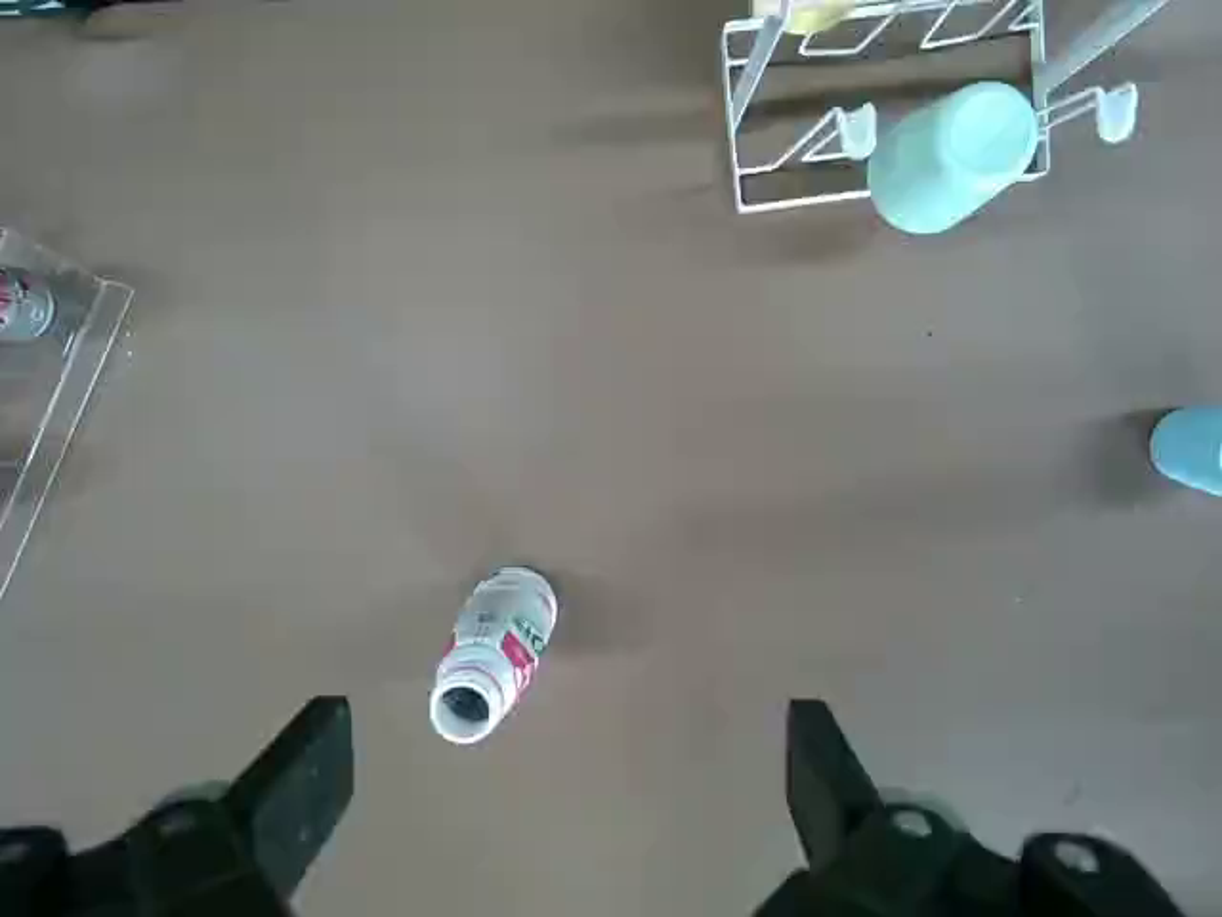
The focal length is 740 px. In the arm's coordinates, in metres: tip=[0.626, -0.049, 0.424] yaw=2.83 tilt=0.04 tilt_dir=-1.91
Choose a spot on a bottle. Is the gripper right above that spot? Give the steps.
Bottle: pixel (506, 619)
Going straight down, the gripper lands at: (612, 486)
Gap right in the picture ≈ -0.067 m
Gap up in the picture ≈ -0.075 m
Picture right, in the arm's axes = (cos(yaw), sin(yaw)) = (cos(2.83), sin(2.83)) = (-0.952, 0.307)
Picture up, in the arm's axes = (-sin(yaw), cos(yaw)) = (-0.307, -0.952)
Move = gap right × picture right + gap up × picture up = -0.067 × (-0.952, 0.307) + (-0.075) × (-0.307, -0.952) = (0.087, 0.051) m
Goal = tip + move = (0.626, -0.049) + (0.087, 0.051) = (0.713, 0.002) m
Distance to move = √(0.087² + 0.051²) = 0.101 m
Lined up (within 0.02 m)? 0.101 ≥ 0.02, so no
